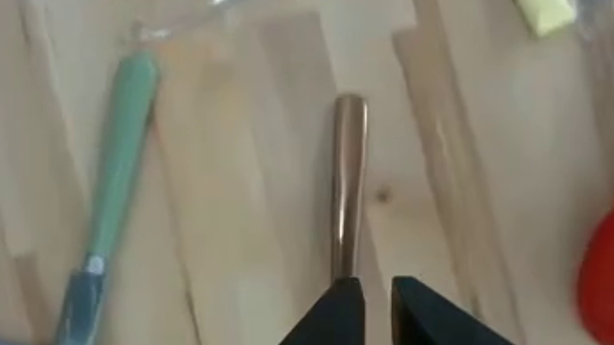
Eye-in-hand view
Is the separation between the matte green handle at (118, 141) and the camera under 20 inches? Yes.
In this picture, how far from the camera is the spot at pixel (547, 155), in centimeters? 26.1 centimeters.
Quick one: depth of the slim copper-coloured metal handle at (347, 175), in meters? 0.272 meters.
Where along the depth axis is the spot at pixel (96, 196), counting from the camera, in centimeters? 27.9 centimeters.
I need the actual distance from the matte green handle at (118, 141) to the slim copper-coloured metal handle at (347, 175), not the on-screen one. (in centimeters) 10.9 centimeters.
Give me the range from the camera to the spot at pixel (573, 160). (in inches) 10.2 inches.
